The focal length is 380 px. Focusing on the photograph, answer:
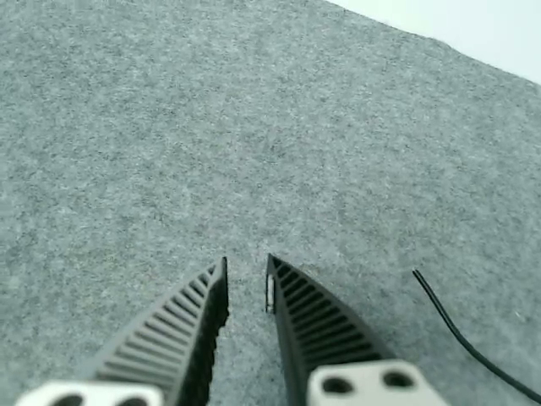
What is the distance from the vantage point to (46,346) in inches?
7.30

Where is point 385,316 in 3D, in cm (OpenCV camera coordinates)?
(6.4, 6.2, 21.0)

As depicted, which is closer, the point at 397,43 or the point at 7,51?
the point at 7,51

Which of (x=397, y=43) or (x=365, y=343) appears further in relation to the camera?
(x=397, y=43)

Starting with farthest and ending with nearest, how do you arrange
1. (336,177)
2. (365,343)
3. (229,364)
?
(336,177) → (229,364) → (365,343)

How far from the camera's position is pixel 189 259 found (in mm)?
216

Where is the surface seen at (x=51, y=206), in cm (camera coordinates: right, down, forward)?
(-12.6, 0.2, 22.4)

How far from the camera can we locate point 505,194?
26.3 centimetres

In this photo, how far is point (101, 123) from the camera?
0.851 feet

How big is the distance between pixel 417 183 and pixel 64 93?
253 mm

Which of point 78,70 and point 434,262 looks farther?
point 78,70

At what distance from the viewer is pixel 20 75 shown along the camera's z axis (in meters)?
0.274

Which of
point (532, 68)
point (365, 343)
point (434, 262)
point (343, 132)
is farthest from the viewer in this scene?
point (532, 68)

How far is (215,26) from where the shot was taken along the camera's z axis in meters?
0.325

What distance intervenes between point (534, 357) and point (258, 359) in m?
0.150

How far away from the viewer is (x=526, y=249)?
24.1cm

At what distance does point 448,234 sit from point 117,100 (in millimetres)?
241

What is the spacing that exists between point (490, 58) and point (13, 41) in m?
0.397

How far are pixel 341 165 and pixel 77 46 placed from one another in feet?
0.730

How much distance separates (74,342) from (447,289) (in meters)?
0.202

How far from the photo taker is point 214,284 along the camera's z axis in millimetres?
111

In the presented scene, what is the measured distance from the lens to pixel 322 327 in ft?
0.306

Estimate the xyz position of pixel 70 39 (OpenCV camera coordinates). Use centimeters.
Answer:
(-15.5, -12.8, 29.9)
